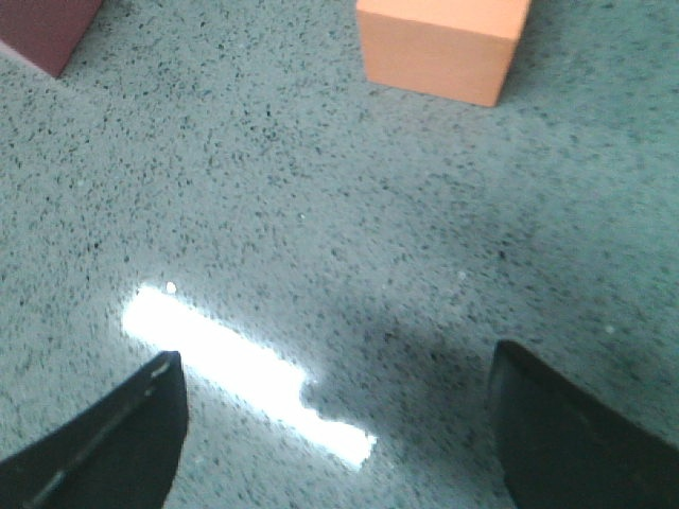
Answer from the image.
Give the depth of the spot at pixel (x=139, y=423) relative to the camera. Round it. 9 cm.
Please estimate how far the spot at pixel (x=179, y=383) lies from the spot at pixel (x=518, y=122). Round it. 20 cm.
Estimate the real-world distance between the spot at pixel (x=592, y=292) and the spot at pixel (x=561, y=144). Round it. 7 cm.
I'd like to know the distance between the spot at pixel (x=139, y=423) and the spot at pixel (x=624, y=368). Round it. 21 cm.
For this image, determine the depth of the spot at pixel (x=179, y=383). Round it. 11 cm.
